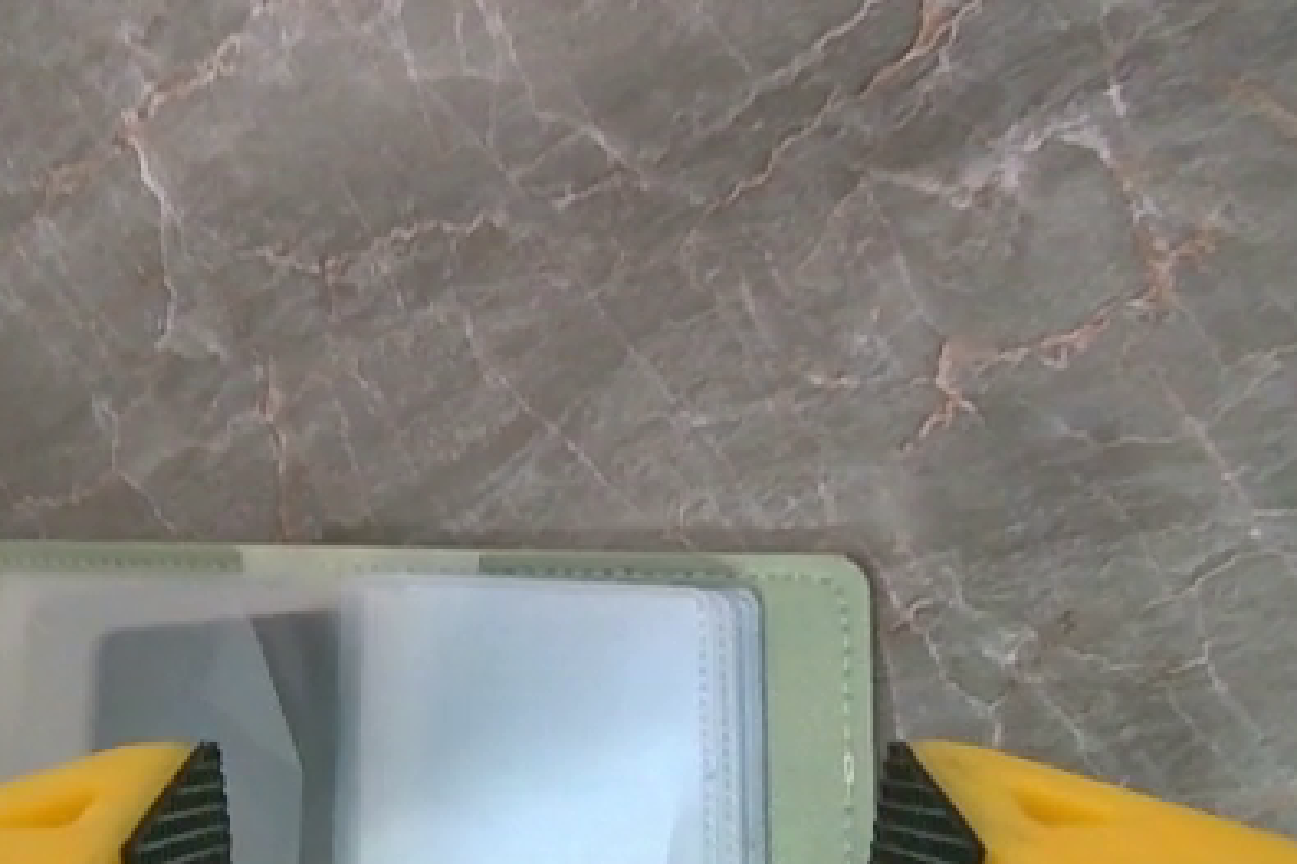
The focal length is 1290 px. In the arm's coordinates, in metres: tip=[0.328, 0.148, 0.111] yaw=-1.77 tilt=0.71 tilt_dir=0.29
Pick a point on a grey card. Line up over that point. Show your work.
Grey card: pixel (188, 691)
Spot straight below the gripper: (799, 666)
Offset right in the image ≈ -0.099 m
Offset up in the image ≈ -0.007 m
Image right, in the arm's axes = (cos(yaw), sin(yaw)) = (cos(-1.77), sin(-1.77)) = (-0.198, -0.980)
Image up, in the arm's axes = (-sin(yaw), cos(yaw)) = (0.980, -0.198)
Move = offset right × image right + offset up × image up = -0.099 × (-0.198, -0.980) + (-0.007) × (0.980, -0.198) = (0.013, 0.098) m
Target = tip + move = (0.328, 0.148) + (0.013, 0.098) = (0.341, 0.246) m
Distance to move = √(0.013² + 0.098²) = 0.099 m
Lined up already (within 0.02 m)? 0.099 ≥ 0.02, so no
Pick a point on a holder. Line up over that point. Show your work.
Holder: pixel (812, 790)
Spot straight below the gripper: (799, 666)
Offset right in the image ≈ 0.001 m
Offset up in the image ≈ -0.016 m
Image right, in the arm's axes = (cos(yaw), sin(yaw)) = (cos(-1.77), sin(-1.77)) = (-0.198, -0.980)
Image up, in the arm's axes = (-sin(yaw), cos(yaw)) = (0.980, -0.198)
Move = offset right × image right + offset up × image up = 0.001 × (-0.198, -0.980) + (-0.016) × (0.980, -0.198) = (-0.016, 0.002) m
Target = tip + move = (0.328, 0.148) + (-0.016, 0.002) = (0.312, 0.150) m
Distance to move = √((-0.016)² + 0.002²) = 0.016 m
Lined up already (within 0.02 m)? 0.016 < 0.02, so yes
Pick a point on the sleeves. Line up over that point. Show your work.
Sleeves: pixel (533, 757)
Spot straight below the gripper: (799, 666)
Offset right in the image ≈ -0.039 m
Offset up in the image ≈ -0.014 m
Image right, in the arm's axes = (cos(yaw), sin(yaw)) = (cos(-1.77), sin(-1.77)) = (-0.198, -0.980)
Image up, in the arm's axes = (-sin(yaw), cos(yaw)) = (0.980, -0.198)
Move = offset right × image right + offset up × image up = -0.039 × (-0.198, -0.980) + (-0.014) × (0.980, -0.198) = (-0.006, 0.041) m
Target = tip + move = (0.328, 0.148) + (-0.006, 0.041) = (0.322, 0.189) m
Distance to move = √((-0.006)² + 0.041²) = 0.041 m
Lined up already (within 0.02 m)? 0.041 ≥ 0.02, so no
